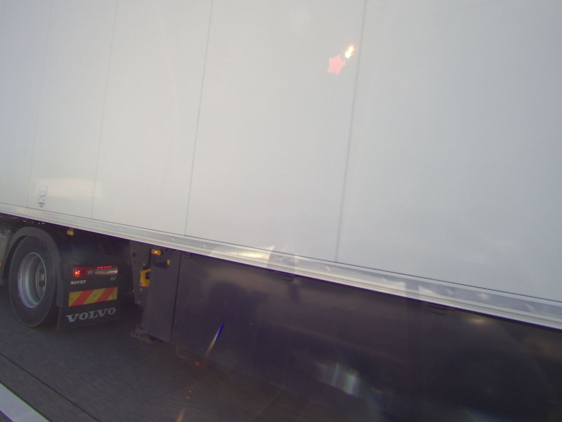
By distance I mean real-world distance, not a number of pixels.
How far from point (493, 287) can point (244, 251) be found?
1.40 meters

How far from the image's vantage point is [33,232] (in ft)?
14.7

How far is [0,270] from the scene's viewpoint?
412 cm

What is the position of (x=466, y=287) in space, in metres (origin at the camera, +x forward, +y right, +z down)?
(1.75, 0.91, 0.36)

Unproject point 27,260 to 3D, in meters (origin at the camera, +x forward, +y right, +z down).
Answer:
(3.81, -2.91, 0.55)

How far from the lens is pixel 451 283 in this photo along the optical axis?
1.76 meters

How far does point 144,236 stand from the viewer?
109 inches

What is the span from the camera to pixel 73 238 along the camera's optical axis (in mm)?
4692

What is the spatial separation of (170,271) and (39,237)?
7.49 feet

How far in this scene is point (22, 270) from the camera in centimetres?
382

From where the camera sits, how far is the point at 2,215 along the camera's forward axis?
3945mm

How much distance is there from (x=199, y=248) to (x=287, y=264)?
74 cm

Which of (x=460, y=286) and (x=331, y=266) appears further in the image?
(x=331, y=266)

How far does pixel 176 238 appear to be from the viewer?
262 cm

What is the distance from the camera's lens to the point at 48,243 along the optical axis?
12.5 feet

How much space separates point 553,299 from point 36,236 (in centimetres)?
489

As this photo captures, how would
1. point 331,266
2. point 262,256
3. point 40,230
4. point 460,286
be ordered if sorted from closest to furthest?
point 460,286 < point 331,266 < point 262,256 < point 40,230

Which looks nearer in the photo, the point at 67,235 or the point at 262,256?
the point at 262,256

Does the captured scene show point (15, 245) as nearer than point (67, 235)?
Yes

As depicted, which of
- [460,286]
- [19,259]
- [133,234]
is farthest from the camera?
[19,259]

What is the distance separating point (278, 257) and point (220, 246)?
18.3 inches

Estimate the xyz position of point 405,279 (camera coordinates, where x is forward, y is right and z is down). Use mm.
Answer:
(1825, 645, 339)

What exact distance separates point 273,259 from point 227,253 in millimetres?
385
